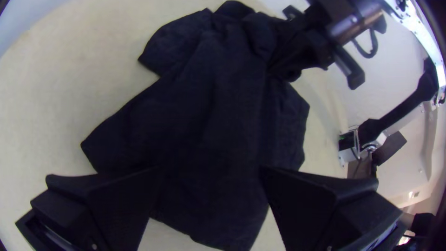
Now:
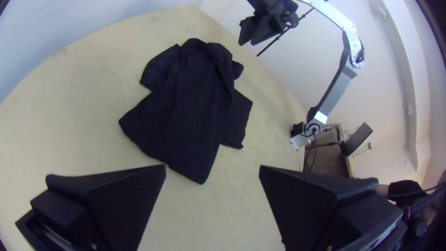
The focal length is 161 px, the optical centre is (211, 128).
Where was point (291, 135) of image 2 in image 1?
[340, 147]
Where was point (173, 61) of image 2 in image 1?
[201, 31]
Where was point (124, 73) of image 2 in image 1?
[111, 50]
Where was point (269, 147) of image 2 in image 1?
[323, 168]
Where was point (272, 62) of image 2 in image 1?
hidden
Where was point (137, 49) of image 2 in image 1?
[140, 12]
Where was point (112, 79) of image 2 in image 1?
[88, 62]
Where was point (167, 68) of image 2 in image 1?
[192, 41]
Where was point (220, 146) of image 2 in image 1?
hidden
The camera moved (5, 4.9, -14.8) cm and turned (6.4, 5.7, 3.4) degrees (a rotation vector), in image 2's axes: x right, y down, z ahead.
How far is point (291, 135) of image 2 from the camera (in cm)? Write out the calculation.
Match in image 1: (340, 147)
Lens distortion: too large to triangulate
Depth ≈ 52.3 cm
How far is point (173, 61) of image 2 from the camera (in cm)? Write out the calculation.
Match in image 1: (201, 31)
Lens distortion: too large to triangulate
Depth ≈ 34.8 cm
